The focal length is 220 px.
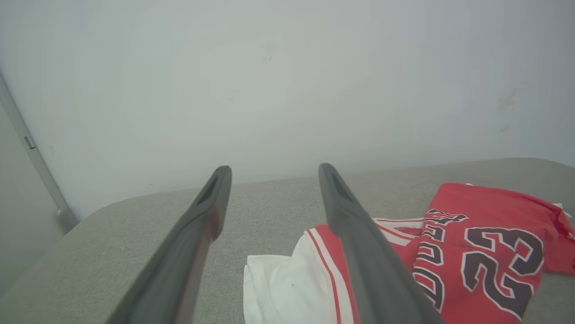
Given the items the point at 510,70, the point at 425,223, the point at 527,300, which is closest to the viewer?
the point at 527,300

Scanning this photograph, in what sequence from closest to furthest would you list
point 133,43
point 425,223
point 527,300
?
point 527,300
point 425,223
point 133,43

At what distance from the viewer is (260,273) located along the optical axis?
10.54 inches

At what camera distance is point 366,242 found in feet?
0.22

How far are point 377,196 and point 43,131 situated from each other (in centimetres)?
83.6

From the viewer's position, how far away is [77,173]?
0.61m

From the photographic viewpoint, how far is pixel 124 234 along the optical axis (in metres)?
0.35

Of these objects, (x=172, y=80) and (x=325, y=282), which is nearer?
(x=325, y=282)

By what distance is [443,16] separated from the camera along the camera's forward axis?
1.777 ft

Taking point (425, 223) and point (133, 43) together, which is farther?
point (133, 43)

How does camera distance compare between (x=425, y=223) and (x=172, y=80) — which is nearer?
(x=425, y=223)

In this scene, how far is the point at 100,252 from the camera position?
32.0 centimetres

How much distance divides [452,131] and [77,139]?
1084mm

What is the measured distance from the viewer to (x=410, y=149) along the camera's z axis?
0.68 meters

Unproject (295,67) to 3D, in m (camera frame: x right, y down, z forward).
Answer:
(0.021, -0.238, 0.554)

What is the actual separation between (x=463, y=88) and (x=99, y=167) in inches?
42.05

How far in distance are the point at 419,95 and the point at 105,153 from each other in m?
0.89

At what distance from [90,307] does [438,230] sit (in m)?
0.41

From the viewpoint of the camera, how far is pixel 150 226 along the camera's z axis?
0.37 meters

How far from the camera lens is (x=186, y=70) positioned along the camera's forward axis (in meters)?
0.53

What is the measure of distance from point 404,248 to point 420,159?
0.53m

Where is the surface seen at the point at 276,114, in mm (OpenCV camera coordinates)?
(-29, -128, 597)

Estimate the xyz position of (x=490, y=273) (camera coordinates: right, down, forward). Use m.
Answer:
(0.198, 0.109, 0.209)
